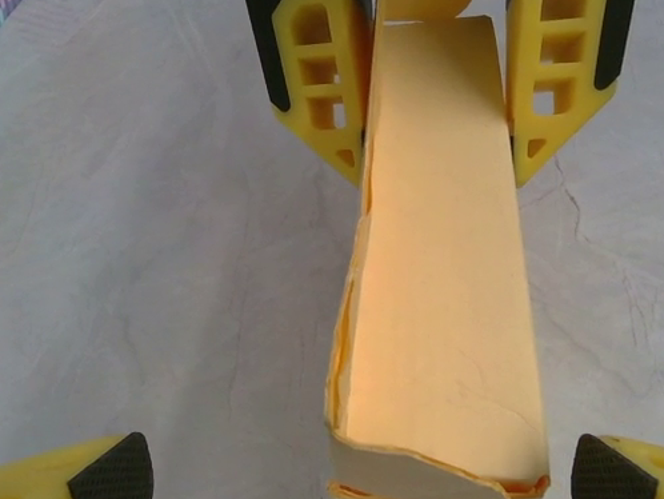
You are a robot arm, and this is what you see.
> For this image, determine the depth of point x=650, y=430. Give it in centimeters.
Its depth is about 18.0 cm.
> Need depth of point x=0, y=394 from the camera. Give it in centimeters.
I'd estimate 25.8 cm.
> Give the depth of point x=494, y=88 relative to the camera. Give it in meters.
The camera is 0.151 m from point x=494, y=88.
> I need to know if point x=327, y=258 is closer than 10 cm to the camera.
No
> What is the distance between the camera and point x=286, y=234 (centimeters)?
27.2 cm or so.
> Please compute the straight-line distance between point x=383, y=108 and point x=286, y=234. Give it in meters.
approx 0.133 m
